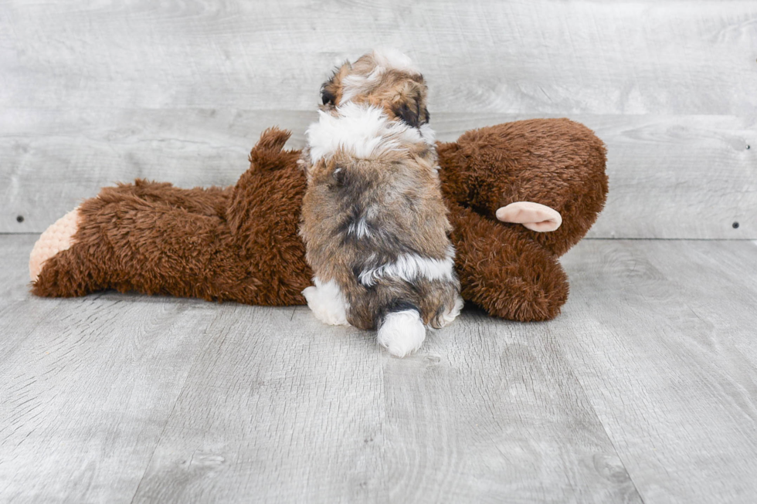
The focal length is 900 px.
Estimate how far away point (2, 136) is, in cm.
91.4
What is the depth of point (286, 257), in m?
0.739
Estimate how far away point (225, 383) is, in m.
0.635
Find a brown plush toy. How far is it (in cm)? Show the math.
Position in the image: (269, 219)
Opposite edges: (33, 254), (605, 196)
Apparent span = √((605 - 33)² + (254 - 196)²) = 575 px
Real span ≈ 48.0 cm
Depth = focal length · real span / apparent span = 900 · 48.0 / 575 = 75.1 cm
